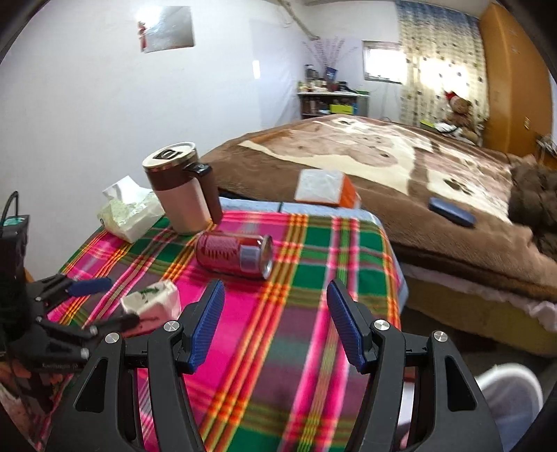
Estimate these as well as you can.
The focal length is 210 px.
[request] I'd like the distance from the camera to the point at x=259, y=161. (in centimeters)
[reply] roughly 67.8 cm
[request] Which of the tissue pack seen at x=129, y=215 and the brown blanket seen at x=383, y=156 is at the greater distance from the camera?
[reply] the brown blanket
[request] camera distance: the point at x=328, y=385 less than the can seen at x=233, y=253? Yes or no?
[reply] yes
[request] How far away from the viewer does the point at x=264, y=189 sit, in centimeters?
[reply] roughly 54.7 cm
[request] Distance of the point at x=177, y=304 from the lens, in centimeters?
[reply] roughly 19.7 cm
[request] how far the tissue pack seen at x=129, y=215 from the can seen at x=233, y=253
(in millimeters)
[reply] roughly 231 mm
